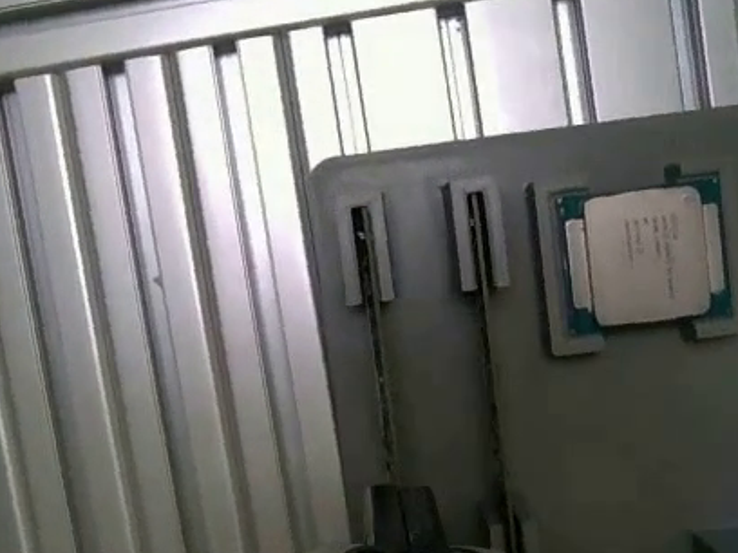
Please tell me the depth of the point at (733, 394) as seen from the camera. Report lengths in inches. 10
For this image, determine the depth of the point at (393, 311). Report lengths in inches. 10
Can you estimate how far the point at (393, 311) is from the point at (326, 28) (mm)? 102
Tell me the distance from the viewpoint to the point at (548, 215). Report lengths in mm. 232
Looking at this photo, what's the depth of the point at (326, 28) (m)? 0.25
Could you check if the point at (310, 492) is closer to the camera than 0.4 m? Yes.
